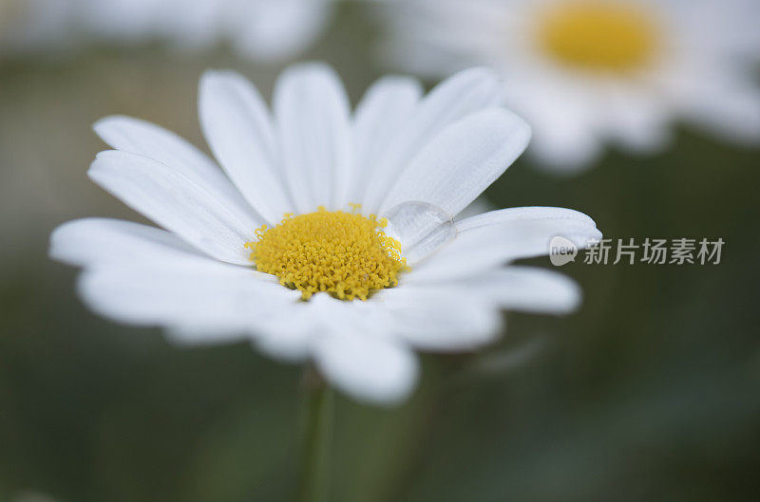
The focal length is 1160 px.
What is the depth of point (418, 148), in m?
0.109
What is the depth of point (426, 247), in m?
0.102
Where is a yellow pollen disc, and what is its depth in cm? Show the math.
Pixel: (330, 254)
Edge pixels: (246, 245), (404, 260)
Size in the image = √((404 - 246)² + (260 - 245)²) = 159 px
Actual size ≈ 1.4 cm
Depth = focal length · actual size / size in the image = 1160 · 1.4 / 159 = 10.2 cm
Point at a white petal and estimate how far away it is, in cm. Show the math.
Pixel: (183, 296)
Edge pixels: (79, 290), (294, 300)
Size in the image = √((294 - 79)² + (300 - 290)²) = 215 px
Actual size ≈ 1.6 cm
Depth = focal length · actual size / size in the image = 1160 · 1.6 / 215 = 8.6 cm
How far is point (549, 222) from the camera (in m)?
0.094
